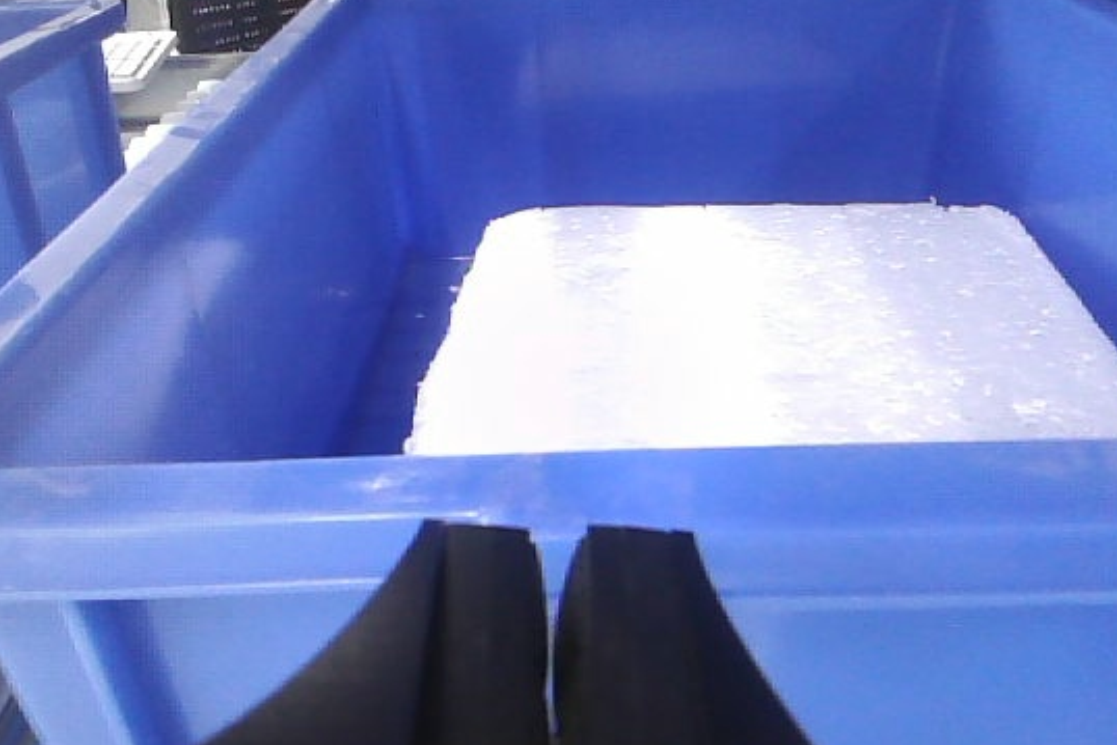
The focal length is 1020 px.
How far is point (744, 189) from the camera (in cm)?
59.6
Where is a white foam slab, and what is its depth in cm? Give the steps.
Pixel: (777, 324)
Edge pixels: (446, 332), (1094, 316)
Apparent size = √((1094 − 446)² + (332 − 316)²) = 648 px
Actual size ≈ 23.7 cm
Depth = focal length × actual size ÷ apparent size = 1020 × 23.7 ÷ 648 = 37.3 cm
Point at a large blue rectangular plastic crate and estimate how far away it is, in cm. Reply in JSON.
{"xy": [198, 335], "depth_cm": 29.9}
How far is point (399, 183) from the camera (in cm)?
59.0
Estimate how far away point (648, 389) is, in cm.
34.8
